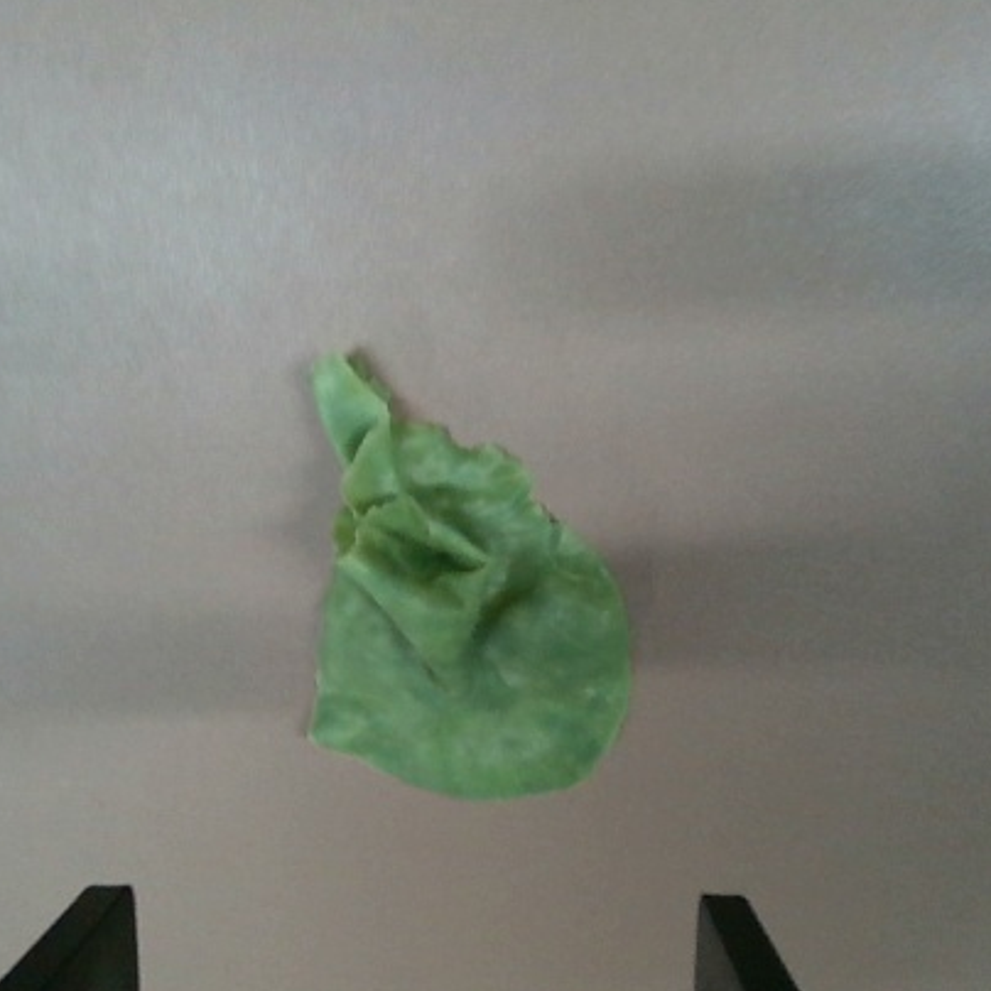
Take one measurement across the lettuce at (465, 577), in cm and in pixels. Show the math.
Real size ≈ 7.6 cm
Endpoints: (332, 577), (612, 577)
Size in pixels = 612 - 332 = 280 px
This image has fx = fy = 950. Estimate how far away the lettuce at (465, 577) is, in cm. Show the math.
Distance = focal length · real size / size in pixels = 950 · 7.6 / 280 = 25.8 cm
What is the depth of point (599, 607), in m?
0.26
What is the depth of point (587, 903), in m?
0.30
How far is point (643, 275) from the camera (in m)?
0.23
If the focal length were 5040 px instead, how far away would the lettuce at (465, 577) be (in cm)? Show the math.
Distance = focal length · real size / size in pixels = 5040 · 7.6 / 280 = 136.8 cm
